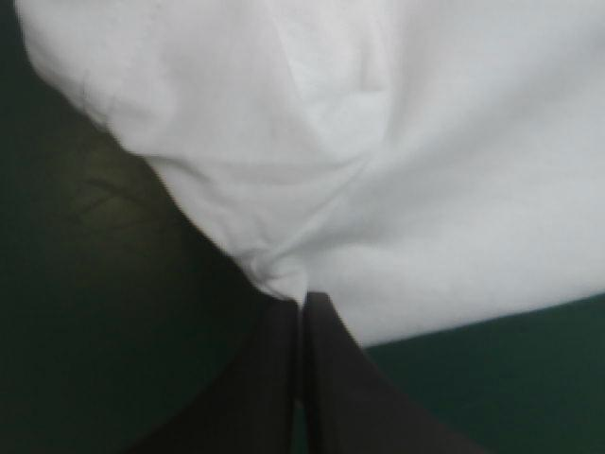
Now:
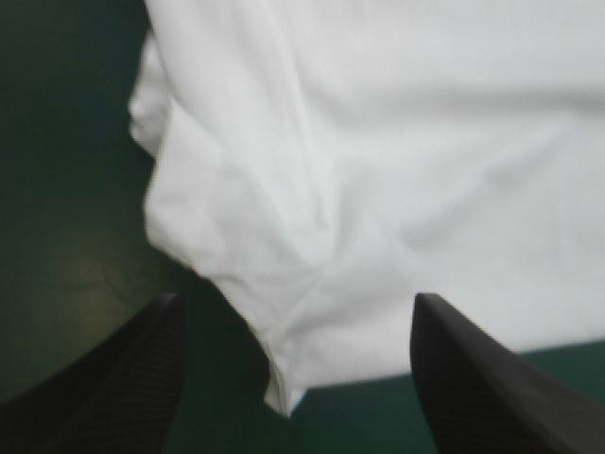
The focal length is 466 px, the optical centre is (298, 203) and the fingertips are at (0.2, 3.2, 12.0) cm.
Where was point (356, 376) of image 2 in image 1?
[419, 326]
